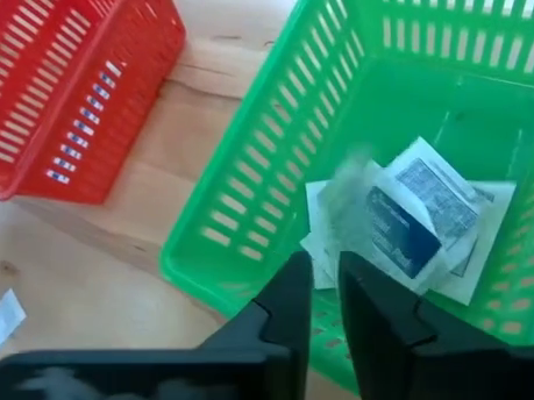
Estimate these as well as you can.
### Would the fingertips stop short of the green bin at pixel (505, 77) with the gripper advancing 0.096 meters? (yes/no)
No.

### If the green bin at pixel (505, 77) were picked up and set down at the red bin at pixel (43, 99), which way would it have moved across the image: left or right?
Left.

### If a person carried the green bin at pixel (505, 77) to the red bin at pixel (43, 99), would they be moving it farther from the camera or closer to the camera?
Farther.

